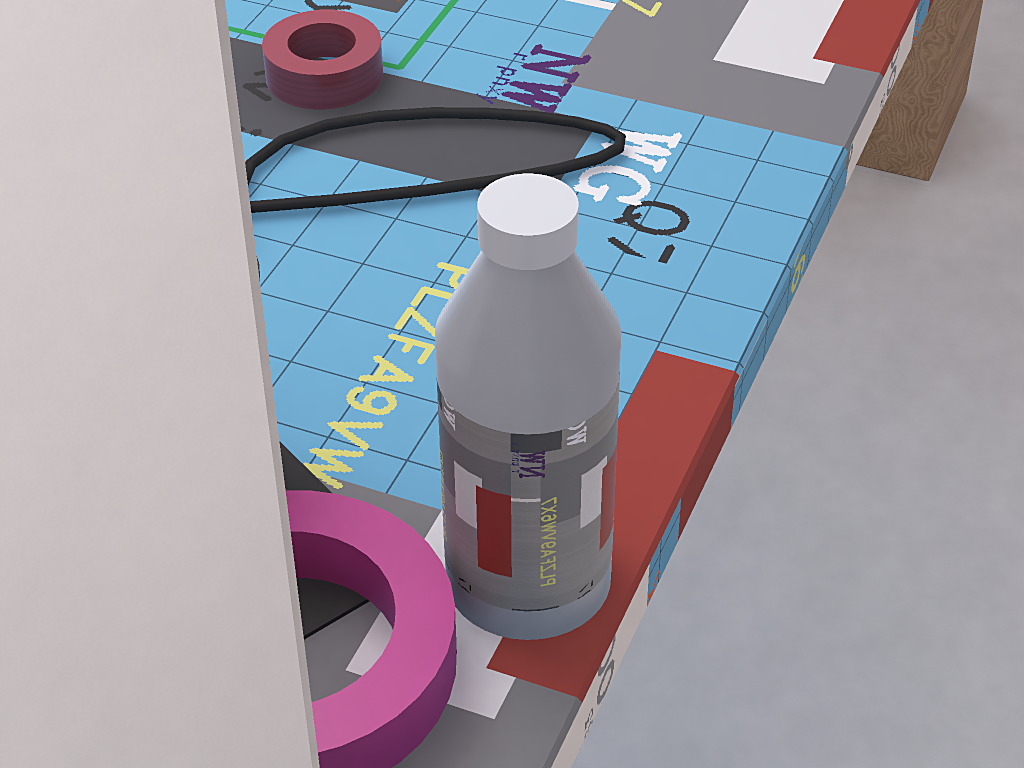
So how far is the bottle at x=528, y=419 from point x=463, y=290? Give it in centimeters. My estimate is 4.4cm.
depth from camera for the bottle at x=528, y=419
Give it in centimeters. I'd say 59.2cm.
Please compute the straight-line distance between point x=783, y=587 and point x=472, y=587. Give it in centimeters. My estimate is 106.8cm.
